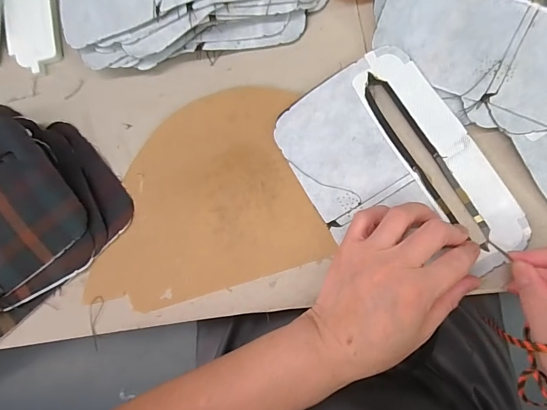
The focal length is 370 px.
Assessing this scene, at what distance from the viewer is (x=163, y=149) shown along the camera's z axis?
13.38 inches

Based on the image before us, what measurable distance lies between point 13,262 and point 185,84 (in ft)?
0.712

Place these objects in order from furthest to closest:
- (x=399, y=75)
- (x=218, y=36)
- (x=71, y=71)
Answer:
(x=71, y=71), (x=218, y=36), (x=399, y=75)

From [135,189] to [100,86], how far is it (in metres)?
0.107

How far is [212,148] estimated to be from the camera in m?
0.330

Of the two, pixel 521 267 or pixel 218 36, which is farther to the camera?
pixel 218 36

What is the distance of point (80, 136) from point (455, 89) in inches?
13.32

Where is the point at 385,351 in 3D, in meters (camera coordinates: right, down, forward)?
(0.075, 0.098, 0.239)

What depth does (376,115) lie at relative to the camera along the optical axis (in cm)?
29.4

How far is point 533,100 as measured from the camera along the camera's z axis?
260mm

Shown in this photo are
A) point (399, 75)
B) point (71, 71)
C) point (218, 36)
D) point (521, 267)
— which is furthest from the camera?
point (71, 71)

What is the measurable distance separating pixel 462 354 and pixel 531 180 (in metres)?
0.258

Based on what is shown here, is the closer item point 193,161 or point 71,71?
point 193,161

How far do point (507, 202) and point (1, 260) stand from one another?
42.7cm

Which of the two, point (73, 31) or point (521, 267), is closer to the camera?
point (521, 267)

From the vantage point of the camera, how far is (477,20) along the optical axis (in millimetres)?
273

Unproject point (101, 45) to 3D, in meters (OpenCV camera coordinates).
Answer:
(-0.150, -0.141, 0.337)

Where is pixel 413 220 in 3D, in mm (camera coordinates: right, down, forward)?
(99, 11, 249)

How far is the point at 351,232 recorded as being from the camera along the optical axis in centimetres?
27.1

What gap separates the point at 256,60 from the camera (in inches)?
13.05

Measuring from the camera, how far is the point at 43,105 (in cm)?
38.1

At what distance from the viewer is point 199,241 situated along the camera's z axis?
321 mm

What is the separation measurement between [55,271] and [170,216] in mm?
118
